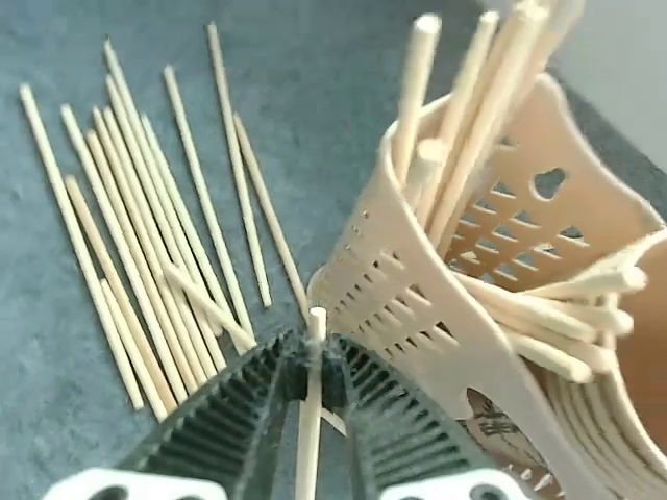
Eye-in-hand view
camera-to-pixel 337,138 distance: 32 cm
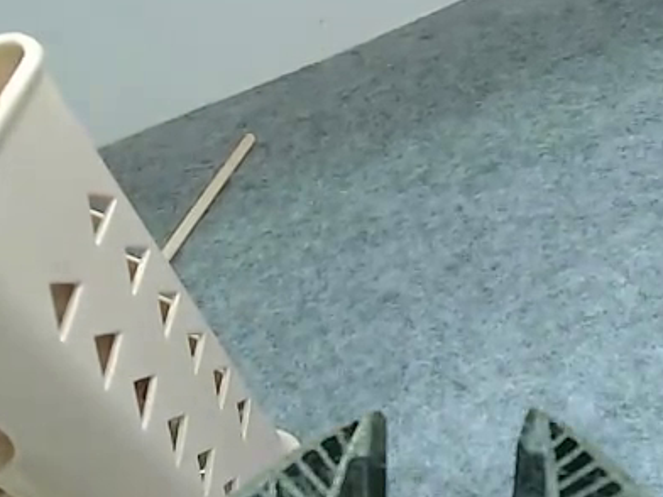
camera-to-pixel 205,237 distance: 38 cm
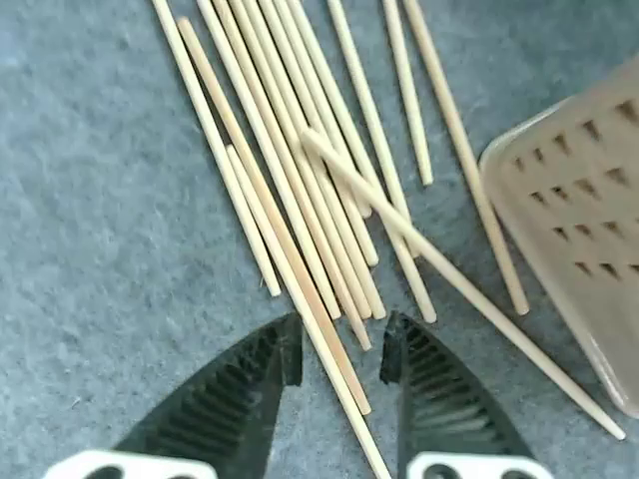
camera-to-pixel 253,264 distance: 20 cm
